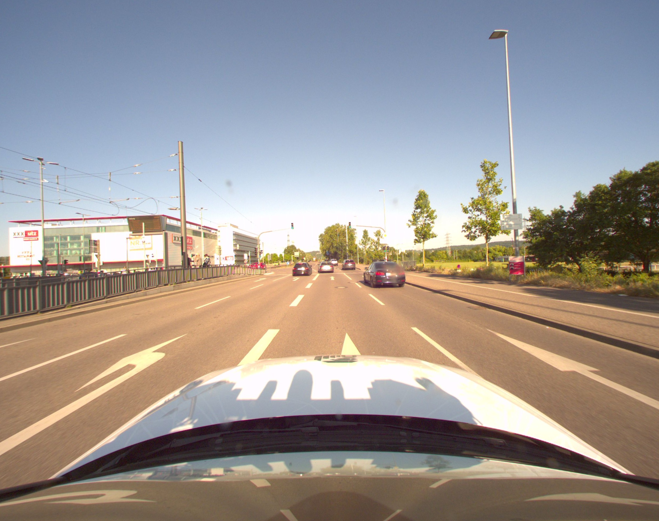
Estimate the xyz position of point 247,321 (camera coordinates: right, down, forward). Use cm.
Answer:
(-210, 154, 672)

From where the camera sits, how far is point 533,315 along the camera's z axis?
6.14 meters

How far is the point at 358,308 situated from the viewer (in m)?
8.19

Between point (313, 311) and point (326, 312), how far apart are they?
1.43 ft

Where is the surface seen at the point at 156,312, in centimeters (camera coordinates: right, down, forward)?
(-547, 162, 826)

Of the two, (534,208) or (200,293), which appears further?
(534,208)

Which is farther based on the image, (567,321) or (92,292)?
(92,292)

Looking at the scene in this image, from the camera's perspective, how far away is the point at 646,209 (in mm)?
28957

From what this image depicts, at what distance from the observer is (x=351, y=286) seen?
1517 centimetres

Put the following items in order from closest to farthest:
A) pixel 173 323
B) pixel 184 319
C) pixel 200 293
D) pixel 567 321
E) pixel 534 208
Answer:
pixel 567 321 < pixel 173 323 < pixel 184 319 < pixel 200 293 < pixel 534 208

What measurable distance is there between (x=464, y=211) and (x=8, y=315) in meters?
20.5

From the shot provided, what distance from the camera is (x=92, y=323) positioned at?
692 cm

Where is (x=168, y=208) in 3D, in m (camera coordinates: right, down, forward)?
(-9.62, -3.06, 15.59)

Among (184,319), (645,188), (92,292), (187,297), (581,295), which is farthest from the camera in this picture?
(645,188)

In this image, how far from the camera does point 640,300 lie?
6868 mm

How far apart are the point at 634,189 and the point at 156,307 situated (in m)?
46.9

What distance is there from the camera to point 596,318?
553cm

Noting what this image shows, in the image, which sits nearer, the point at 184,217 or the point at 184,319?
the point at 184,319

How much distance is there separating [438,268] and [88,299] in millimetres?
22618

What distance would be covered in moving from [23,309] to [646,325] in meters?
14.3

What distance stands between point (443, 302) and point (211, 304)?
27.1 feet

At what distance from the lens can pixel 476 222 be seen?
1627 cm

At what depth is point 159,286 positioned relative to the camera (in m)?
13.0
